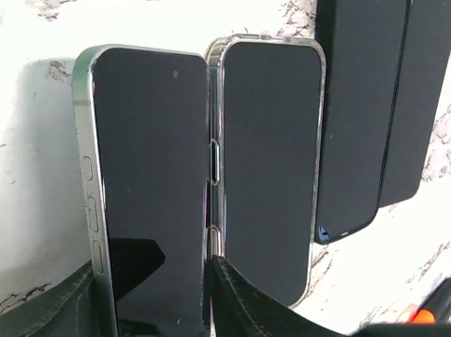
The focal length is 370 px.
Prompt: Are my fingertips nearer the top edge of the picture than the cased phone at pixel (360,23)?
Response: No.

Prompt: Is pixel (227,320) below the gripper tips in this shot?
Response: Yes.

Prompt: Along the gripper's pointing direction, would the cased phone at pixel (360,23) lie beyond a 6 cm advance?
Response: Yes.

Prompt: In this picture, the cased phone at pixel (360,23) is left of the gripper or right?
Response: right

